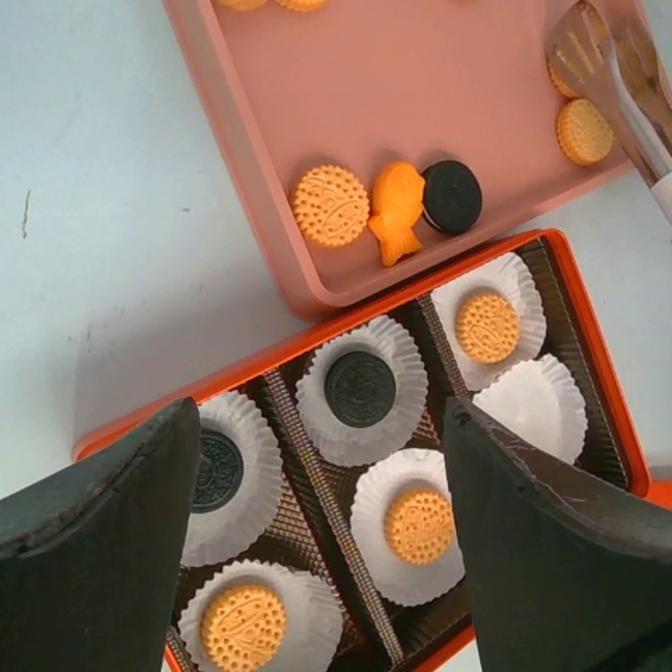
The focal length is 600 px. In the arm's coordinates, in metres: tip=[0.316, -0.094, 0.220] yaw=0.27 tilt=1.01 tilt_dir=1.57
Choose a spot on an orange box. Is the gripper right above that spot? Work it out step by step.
Orange box: at (613, 461)
Where the gripper would land: (177, 395)
Error right in the image ≈ 0.294 m
Error up in the image ≈ -0.048 m
Image right, in the arm's axes = (cos(yaw), sin(yaw)) = (cos(0.27), sin(0.27)) = (0.964, 0.267)
Image up, in the arm's axes = (-sin(yaw), cos(yaw)) = (-0.267, 0.964)
Move = error right × image right + error up × image up = 0.294 × (0.964, 0.267) + (-0.048) × (-0.267, 0.964) = (0.296, 0.032) m
Goal = tip + move = (0.316, -0.094) + (0.296, 0.032) = (0.612, -0.062) m
Distance to move = √(0.296² + 0.032²) = 0.298 m
Lined up (within 0.02 m)? 0.298 ≥ 0.02, so no
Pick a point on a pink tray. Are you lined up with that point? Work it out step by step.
Pink tray: at (359, 84)
Where the gripper would land: (177, 395)
Error right in the image ≈ 0.106 m
Error up in the image ≈ 0.195 m
Image right, in the arm's axes = (cos(yaw), sin(yaw)) = (cos(0.27), sin(0.27)) = (0.964, 0.267)
Image up, in the arm's axes = (-sin(yaw), cos(yaw)) = (-0.267, 0.964)
Move = error right × image right + error up × image up = 0.106 × (0.964, 0.267) + 0.195 × (-0.267, 0.964) = (0.050, 0.216) m
Goal = tip + move = (0.316, -0.094) + (0.050, 0.216) = (0.366, 0.122) m
Distance to move = √(0.050² + 0.216²) = 0.222 m
Lined up (within 0.02 m)? 0.222 ≥ 0.02, so no
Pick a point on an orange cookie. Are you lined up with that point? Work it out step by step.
Orange cookie: at (329, 203)
Where the gripper would land: (177, 395)
Error right in the image ≈ 0.081 m
Error up in the image ≈ 0.112 m
Image right, in the arm's axes = (cos(yaw), sin(yaw)) = (cos(0.27), sin(0.27)) = (0.964, 0.267)
Image up, in the arm's axes = (-sin(yaw), cos(yaw)) = (-0.267, 0.964)
Move = error right × image right + error up × image up = 0.081 × (0.964, 0.267) + 0.112 × (-0.267, 0.964) = (0.048, 0.130) m
Goal = tip + move = (0.316, -0.094) + (0.048, 0.130) = (0.364, 0.036) m
Distance to move = √(0.048² + 0.130²) = 0.139 m
Lined up (within 0.02 m)? 0.139 ≥ 0.02, so no
